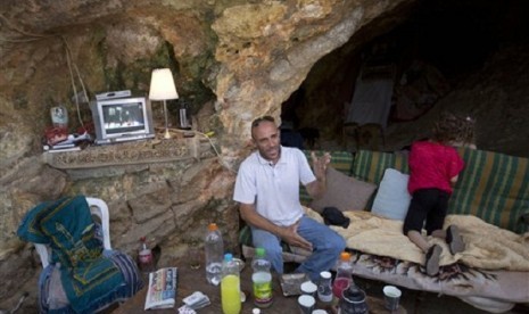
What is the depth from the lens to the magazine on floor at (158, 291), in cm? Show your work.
Edges: (161, 268), (161, 308)
Real size across the view ≈ 21.5 cm
Apparent size = 308 - 268 = 40 px
Focal length ≈ 400 px
Distance = focal length × real size / apparent size = 400 × 21.5 / 40 = 215.0 cm
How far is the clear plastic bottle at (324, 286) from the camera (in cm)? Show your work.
Edges: (325, 270), (325, 302)
Real size across the view ≈ 15.9 cm
Apparent size = 302 - 270 = 32 px
Distance = focal length × real size / apparent size = 400 × 15.9 / 32 = 198.8 cm
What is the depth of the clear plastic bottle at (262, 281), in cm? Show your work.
Edges: (258, 247), (264, 307)
Real size across the view ≈ 29.5 cm
Apparent size = √((264 - 258)² + (307 - 247)²) = 60 px
Distance = focal length × real size / apparent size = 400 × 29.5 / 60 = 196.7 cm
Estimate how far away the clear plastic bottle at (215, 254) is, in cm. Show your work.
Edges: (214, 222), (214, 285)
Real size across the view ≈ 38.3 cm
Apparent size = 285 - 222 = 63 px
Distance = focal length × real size / apparent size = 400 × 38.3 / 63 = 243.2 cm
